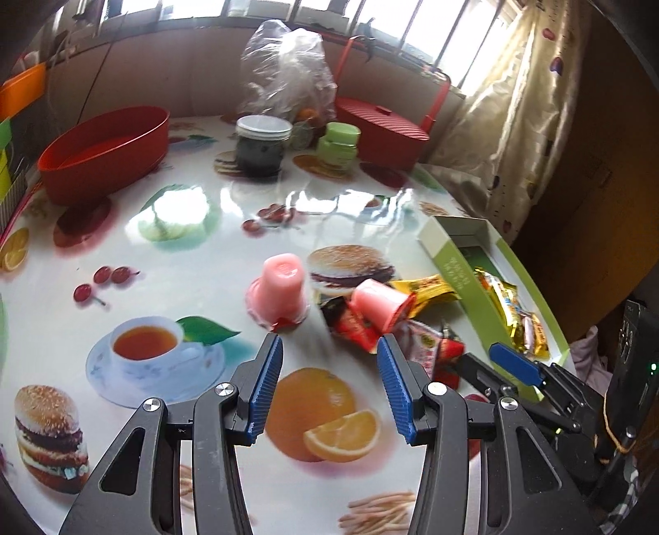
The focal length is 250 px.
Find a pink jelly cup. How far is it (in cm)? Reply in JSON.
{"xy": [383, 305], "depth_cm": 17.9}
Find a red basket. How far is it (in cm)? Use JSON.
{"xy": [392, 142], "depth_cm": 38.3}
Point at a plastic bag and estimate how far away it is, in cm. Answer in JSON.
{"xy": [287, 75], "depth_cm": 28.0}
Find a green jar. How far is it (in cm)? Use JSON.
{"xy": [337, 147], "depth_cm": 32.7}
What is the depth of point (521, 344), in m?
0.195
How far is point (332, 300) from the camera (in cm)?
17.8
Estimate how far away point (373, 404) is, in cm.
16.2
